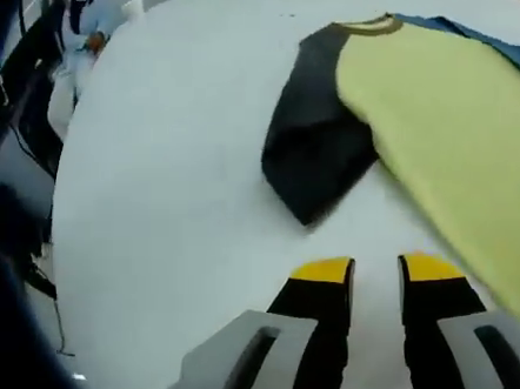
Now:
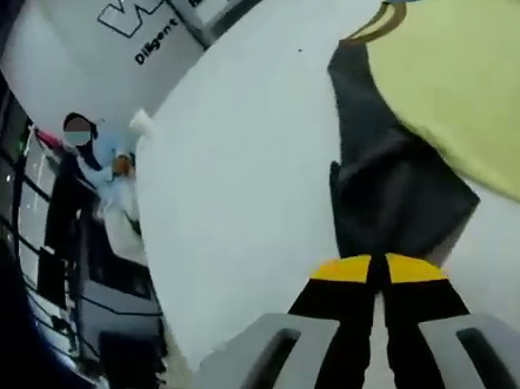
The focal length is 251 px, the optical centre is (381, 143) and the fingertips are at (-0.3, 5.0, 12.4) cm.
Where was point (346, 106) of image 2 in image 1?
[302, 69]
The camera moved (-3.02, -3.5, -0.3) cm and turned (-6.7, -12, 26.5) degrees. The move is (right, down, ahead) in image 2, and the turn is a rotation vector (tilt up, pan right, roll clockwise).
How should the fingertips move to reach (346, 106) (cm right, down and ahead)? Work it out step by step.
Match in image 1: (302, 69)
Lens distortion: small
With the camera's turn undone = (302, 69) rotated by (6.7, 12, -26.5) degrees = (323, 73)
Parallax in y = 73 − 106 = -33 px
Pixels from centre = 73 − 143 = -70 px
Depth = (focal length × move down − pixels from centre × move ahead) ÷ parallax = (251 × (-3.5) − (-70) × (-0.3)) ÷ (-33) = (-878.5 − 21) ÷ (-33) = -899.5 ÷ (-33) = 27.3 cm
Right of the camera = (x − centre x) × depth ÷ focal length = (346 − 381) × 27.3 ÷ 251 = -3.8 cm
Down from the camera = (y − centre y) × depth ÷ focal length = (106 − 143) × 27.3 ÷ 251 = -4.0 cm
From the fingertips = (right, down, depth) − fingertips = (-3.8, -4.0, 27.3) − (-0.3, 5.0, 12.4) = (-3.5, -9.0, 14.9) cm
Between the fingers? no
